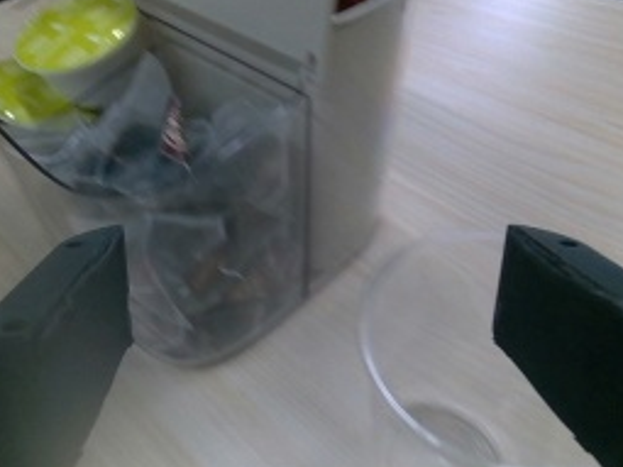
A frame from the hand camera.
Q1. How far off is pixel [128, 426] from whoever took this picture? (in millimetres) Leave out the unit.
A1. 216

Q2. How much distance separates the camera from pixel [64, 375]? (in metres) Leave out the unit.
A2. 0.070

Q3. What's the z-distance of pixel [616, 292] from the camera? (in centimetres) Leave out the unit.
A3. 7.8

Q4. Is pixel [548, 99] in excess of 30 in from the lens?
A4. No.

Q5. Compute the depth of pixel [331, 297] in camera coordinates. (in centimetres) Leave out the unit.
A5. 26.1

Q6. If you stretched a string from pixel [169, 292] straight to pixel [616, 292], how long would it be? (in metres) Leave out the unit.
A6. 0.147

